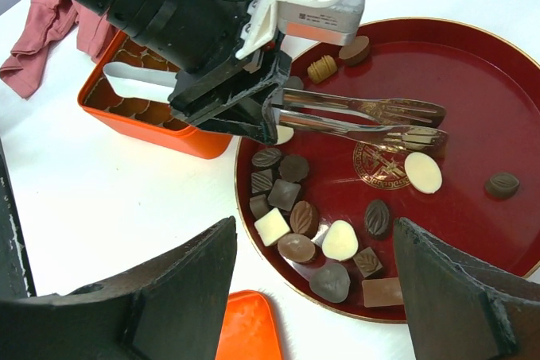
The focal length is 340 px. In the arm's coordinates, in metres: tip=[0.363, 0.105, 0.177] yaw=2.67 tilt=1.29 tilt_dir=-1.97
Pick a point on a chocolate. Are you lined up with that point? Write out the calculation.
Chocolate: pixel (329, 280)
Where the gripper would land if it went straight down: (358, 275)
Gap right in the image ~ -0.022 m
Gap up in the image ~ -0.005 m
Image right, in the arm's axes = (cos(yaw), sin(yaw)) = (cos(2.67), sin(2.67)) = (-0.891, 0.454)
Image up, in the arm's axes = (-sin(yaw), cos(yaw)) = (-0.454, -0.891)
Move = gap right * image right + gap up * image up = -0.022 * (-0.891, 0.454) + (-0.005) * (-0.454, -0.891) = (0.022, -0.006) m
Goal = tip + move = (0.363, 0.105) + (0.022, -0.006) = (0.385, 0.099) m
Length of the move = sqrt(0.022**2 + (-0.006)**2) = 0.023 m
Lined up (within 0.02 m)? 0.023 >= 0.02, so no
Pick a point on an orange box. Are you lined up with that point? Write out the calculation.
Orange box: pixel (137, 117)
Where the gripper would land if it went straight down: (358, 275)
Gap right in the image ~ -0.236 m
Gap up in the image ~ 0.174 m
Image right, in the arm's axes = (cos(yaw), sin(yaw)) = (cos(2.67), sin(2.67)) = (-0.891, 0.454)
Image up, in the arm's axes = (-sin(yaw), cos(yaw)) = (-0.454, -0.891)
Move = gap right * image right + gap up * image up = -0.236 * (-0.891, 0.454) + 0.174 * (-0.454, -0.891) = (0.131, -0.262) m
Goal = tip + move = (0.363, 0.105) + (0.131, -0.262) = (0.494, -0.157) m
Length of the move = sqrt(0.131**2 + (-0.262)**2) = 0.293 m
Lined up (within 0.02 m)? 0.293 >= 0.02, so no
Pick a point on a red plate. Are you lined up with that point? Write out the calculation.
Red plate: pixel (439, 63)
Where the gripper would land if it went straight down: (358, 275)
Gap right in the image ~ 0.093 m
Gap up in the image ~ 0.214 m
Image right, in the arm's axes = (cos(yaw), sin(yaw)) = (cos(2.67), sin(2.67)) = (-0.891, 0.454)
Image up, in the arm's axes = (-sin(yaw), cos(yaw)) = (-0.454, -0.891)
Move = gap right * image right + gap up * image up = 0.093 * (-0.891, 0.454) + 0.214 * (-0.454, -0.891) = (-0.180, -0.148) m
Goal = tip + move = (0.363, 0.105) + (-0.180, -0.148) = (0.183, -0.043) m
Length of the move = sqrt((-0.180)**2 + (-0.148)**2) = 0.233 m
Lined up (within 0.02 m)? 0.233 >= 0.02, so no
